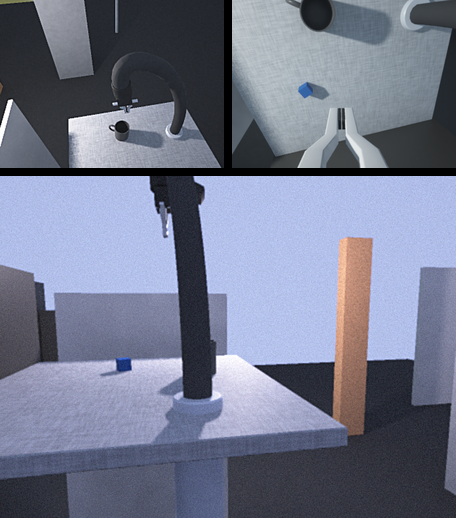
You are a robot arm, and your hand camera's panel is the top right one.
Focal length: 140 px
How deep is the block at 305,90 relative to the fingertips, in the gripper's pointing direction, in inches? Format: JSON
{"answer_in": 11.8}
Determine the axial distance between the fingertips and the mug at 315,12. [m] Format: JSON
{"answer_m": 0.350}
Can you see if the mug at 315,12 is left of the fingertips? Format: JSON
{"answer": true}
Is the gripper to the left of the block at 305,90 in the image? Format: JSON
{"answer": false}
